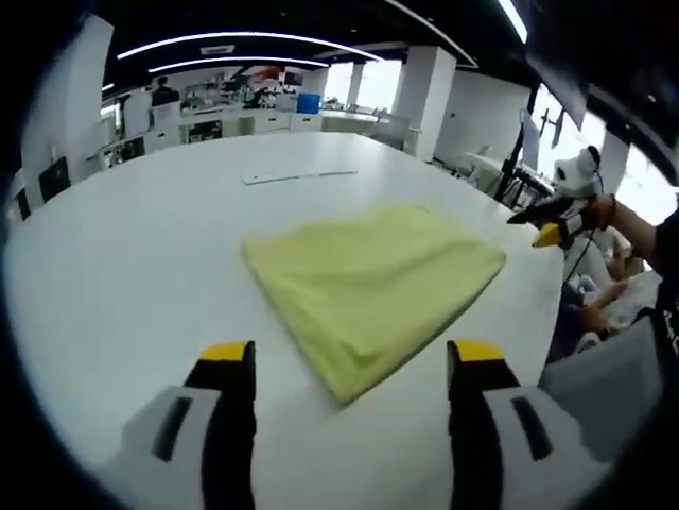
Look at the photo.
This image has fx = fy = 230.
- What's the range from the camera to the folded yellow garment located at x=372, y=282, in centimeters? Roughly is fine. Digits only.
= 26
- For the spot at x=318, y=426 and the spot at x=342, y=180, which is farther from the camera?
= spot at x=342, y=180
- Estimate the real-world distance between the folded yellow garment located at x=372, y=282 and the spot at x=487, y=87. (Unit: centimeters) Roughly is fine. Digits only.
= 542
